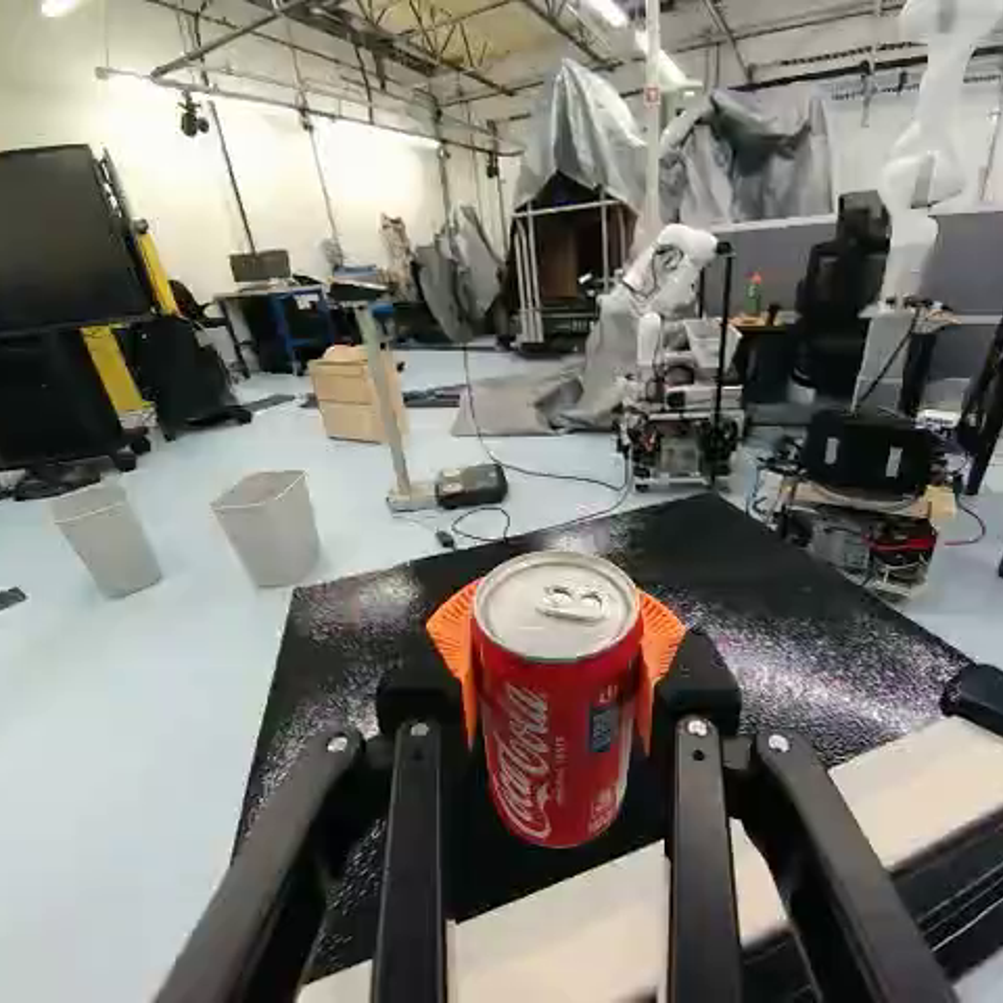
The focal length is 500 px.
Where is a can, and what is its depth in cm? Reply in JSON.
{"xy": [554, 627], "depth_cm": 15.8}
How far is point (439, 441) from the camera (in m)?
3.46
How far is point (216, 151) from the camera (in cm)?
534.2
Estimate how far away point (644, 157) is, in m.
4.60
